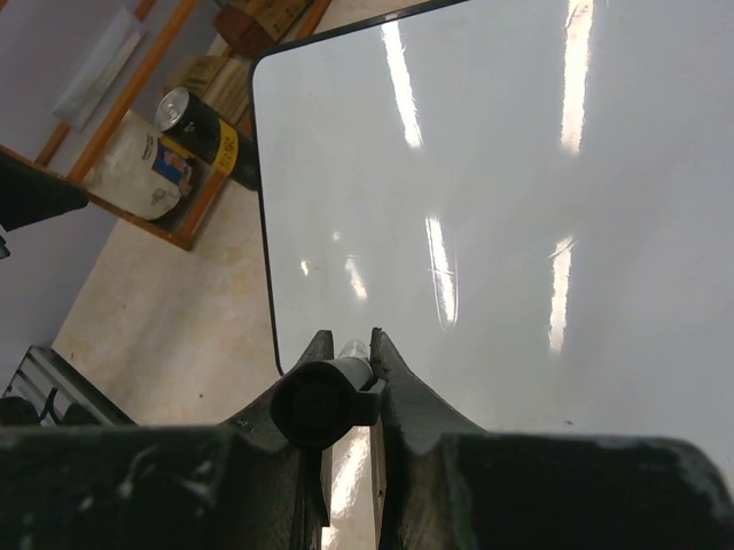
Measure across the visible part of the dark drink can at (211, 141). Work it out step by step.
Actual size ≈ 5.0 cm
Opposite edges: (200, 157), (226, 121)
Apparent size = √((226 - 200)² + (157 - 121)²) = 44 px
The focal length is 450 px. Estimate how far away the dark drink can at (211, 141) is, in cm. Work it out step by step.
Distance = focal length × actual size / apparent size = 450 × 5.0 / 44 = 51.1 cm
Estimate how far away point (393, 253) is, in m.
0.329
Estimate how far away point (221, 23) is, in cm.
69.2
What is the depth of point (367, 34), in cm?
30.1
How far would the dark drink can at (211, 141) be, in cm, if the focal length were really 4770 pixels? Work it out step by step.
Distance = focal length × actual size / apparent size = 4770 × 5.0 / 44 = 542.0 cm
